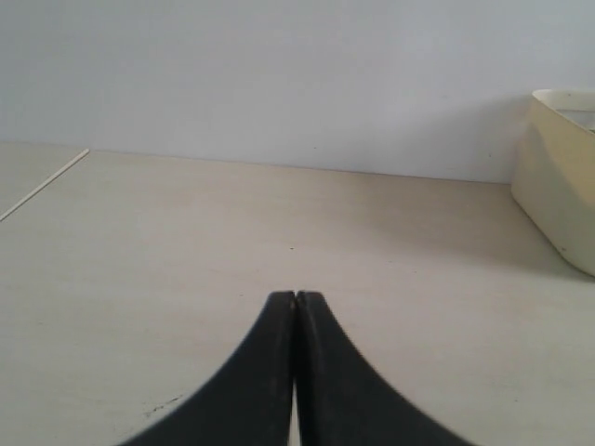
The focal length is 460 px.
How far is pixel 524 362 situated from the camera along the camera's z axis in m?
0.380

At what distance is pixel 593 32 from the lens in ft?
1.907

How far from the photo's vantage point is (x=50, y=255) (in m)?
0.474

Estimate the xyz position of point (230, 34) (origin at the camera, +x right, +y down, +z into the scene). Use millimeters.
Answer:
(-88, -224, 615)

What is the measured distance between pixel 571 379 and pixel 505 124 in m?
0.387

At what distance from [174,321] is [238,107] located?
36.0 cm

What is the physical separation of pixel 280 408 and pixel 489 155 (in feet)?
2.228

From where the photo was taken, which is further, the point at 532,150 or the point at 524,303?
the point at 532,150

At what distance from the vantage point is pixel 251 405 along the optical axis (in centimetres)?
6.7

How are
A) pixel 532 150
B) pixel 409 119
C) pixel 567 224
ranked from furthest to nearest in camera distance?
pixel 409 119 → pixel 532 150 → pixel 567 224

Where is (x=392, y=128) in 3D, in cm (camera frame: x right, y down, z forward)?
(14.1, -10.7, 66.6)

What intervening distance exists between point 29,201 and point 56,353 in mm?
281

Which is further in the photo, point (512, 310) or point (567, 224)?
point (567, 224)

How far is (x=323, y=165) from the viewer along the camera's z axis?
705 millimetres

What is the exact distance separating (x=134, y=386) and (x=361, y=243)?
28.4 cm

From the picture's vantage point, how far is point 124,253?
19.14 inches

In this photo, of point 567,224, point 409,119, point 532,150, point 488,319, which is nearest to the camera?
point 488,319

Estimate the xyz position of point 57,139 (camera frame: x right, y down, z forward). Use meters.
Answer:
(-0.370, -0.097, 0.717)

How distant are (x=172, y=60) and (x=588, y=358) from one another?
0.587 metres

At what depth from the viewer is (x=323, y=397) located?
71 mm

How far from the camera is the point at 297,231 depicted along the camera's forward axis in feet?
1.781

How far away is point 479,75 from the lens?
61.9 centimetres

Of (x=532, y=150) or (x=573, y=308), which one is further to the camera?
(x=532, y=150)
